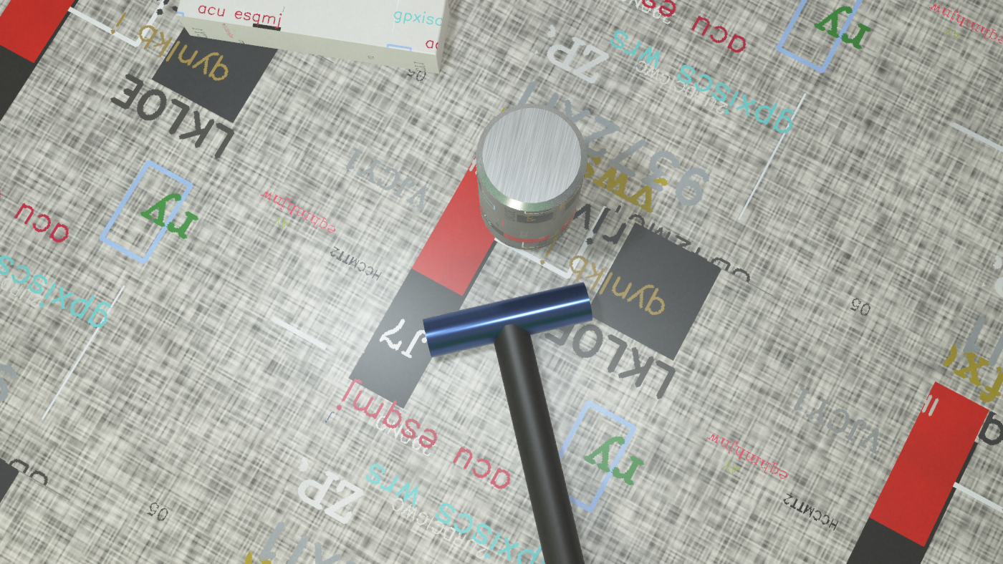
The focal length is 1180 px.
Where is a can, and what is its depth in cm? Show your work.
Position in the image: (529, 174)
Edges: (477, 176), (584, 176)
Apparent span = 584 - 477 = 107 px
Real span ~ 6.3 cm
Depth = focal length * real span / apparent span = 1180 * 6.3 / 107 = 69.5 cm
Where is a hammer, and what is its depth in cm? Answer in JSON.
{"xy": [525, 394], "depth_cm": 76.5}
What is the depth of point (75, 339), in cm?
79.8
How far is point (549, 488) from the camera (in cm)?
75.5
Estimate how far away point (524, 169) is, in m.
0.692
